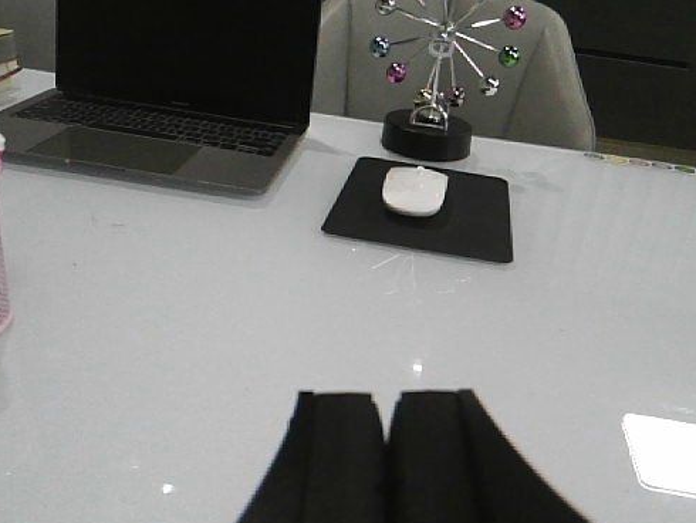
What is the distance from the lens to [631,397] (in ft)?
1.42

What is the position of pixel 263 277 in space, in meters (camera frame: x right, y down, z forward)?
(-0.062, 0.012, 0.516)

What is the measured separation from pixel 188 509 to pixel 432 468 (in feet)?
0.84

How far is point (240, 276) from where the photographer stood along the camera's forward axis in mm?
515

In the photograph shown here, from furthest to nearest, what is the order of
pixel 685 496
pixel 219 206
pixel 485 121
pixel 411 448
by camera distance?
pixel 485 121, pixel 219 206, pixel 685 496, pixel 411 448

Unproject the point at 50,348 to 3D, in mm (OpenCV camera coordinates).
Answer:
(-173, 51, 418)

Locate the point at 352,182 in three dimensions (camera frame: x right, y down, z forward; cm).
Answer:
(0.5, -7.8, 69.4)

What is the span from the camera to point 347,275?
531mm

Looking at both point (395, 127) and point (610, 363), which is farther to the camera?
point (395, 127)

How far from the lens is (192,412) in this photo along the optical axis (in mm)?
381

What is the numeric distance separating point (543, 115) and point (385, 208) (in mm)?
419

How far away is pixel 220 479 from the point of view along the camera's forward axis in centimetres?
34.2

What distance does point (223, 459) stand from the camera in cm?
35.3

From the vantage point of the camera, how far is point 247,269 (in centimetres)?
52.4

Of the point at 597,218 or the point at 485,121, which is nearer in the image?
the point at 597,218

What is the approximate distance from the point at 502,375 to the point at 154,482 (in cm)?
21.6

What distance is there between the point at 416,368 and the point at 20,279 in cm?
27.2

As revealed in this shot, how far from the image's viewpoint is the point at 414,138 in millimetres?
781

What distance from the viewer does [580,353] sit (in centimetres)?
46.8

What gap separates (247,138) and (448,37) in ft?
0.79

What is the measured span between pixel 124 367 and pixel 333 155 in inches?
16.28

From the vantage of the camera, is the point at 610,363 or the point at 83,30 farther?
the point at 83,30

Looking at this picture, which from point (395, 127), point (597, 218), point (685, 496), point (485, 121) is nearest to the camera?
point (685, 496)
